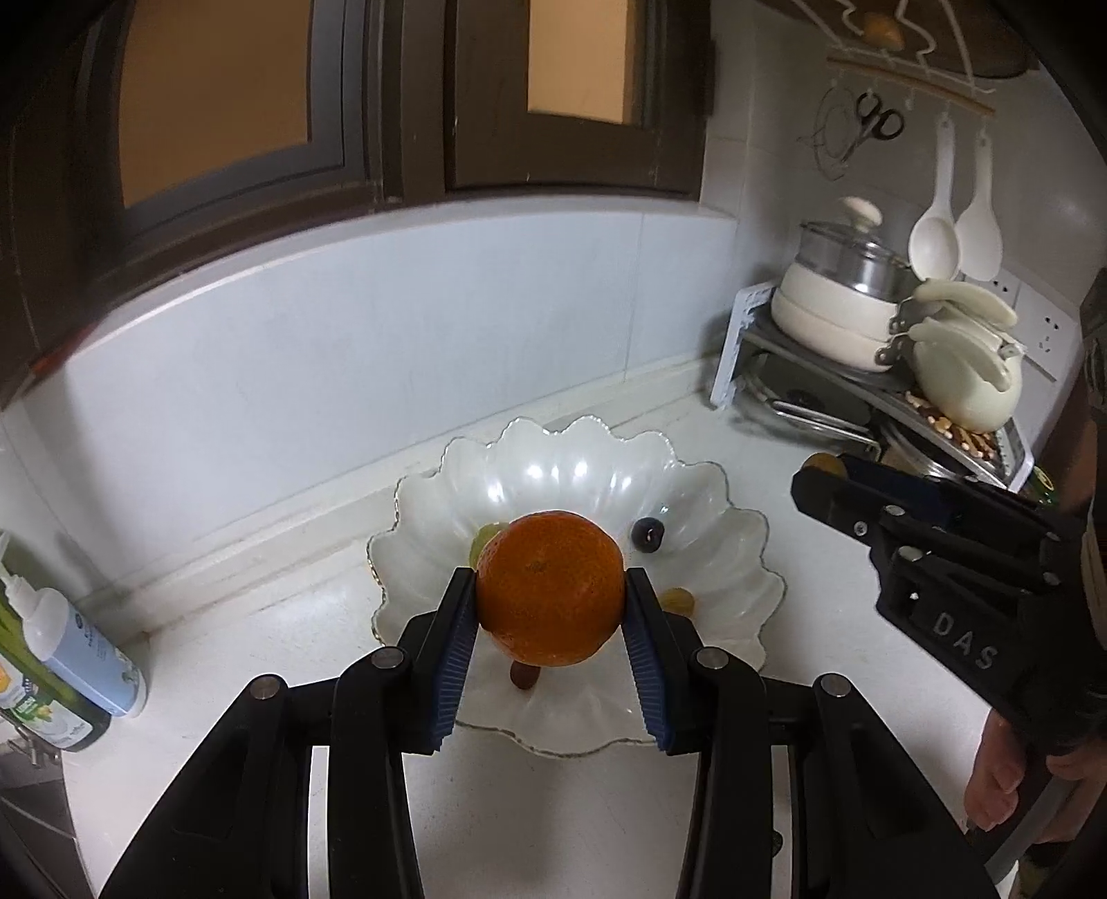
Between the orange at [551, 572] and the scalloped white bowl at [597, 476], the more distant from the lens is the scalloped white bowl.
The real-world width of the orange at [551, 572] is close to 0.038 m.
